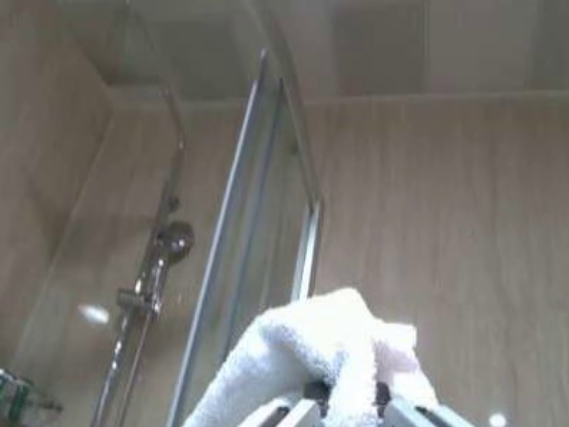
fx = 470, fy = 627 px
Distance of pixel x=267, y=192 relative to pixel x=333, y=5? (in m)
around 0.57 m

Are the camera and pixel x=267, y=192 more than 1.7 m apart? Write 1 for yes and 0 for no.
0

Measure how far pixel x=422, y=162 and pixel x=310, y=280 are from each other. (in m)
around 0.46 m

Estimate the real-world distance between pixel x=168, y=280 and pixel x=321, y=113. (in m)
around 0.65 m

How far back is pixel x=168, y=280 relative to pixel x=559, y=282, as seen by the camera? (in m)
around 0.27 m

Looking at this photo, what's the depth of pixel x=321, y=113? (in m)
around 1.60 m

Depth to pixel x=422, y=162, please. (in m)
around 1.42 m

